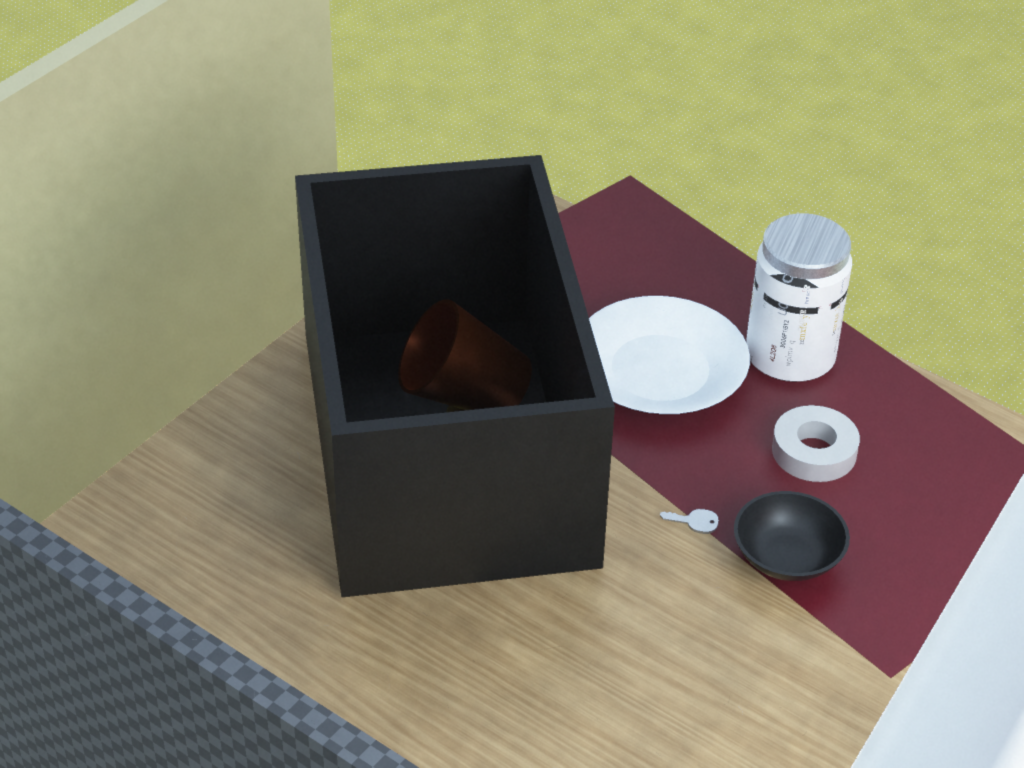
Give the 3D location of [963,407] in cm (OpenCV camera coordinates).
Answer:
(37.5, 2.0, 169.2)

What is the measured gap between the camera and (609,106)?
3.479 meters

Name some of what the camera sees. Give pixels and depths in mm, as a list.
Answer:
- plate (669, 354): 1727 mm
- jar (799, 297): 1641 mm

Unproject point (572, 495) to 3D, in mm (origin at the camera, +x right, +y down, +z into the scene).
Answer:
(44, 82, 1493)

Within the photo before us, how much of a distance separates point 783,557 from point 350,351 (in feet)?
1.359

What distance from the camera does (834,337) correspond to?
1688mm

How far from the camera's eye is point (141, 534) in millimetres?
1571

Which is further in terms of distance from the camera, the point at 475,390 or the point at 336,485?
the point at 475,390

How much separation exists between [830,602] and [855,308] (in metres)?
1.620

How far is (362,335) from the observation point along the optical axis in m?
1.739

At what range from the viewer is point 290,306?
2.133 meters

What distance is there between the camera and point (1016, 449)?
165.6 cm

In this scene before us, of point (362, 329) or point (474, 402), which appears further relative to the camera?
point (362, 329)

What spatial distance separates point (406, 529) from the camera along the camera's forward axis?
1488 mm

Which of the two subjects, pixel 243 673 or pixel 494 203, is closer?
pixel 243 673

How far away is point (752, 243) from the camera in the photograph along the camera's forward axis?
3213 millimetres

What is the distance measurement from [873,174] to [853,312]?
0.356 meters

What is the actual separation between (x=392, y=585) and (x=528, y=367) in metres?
0.211
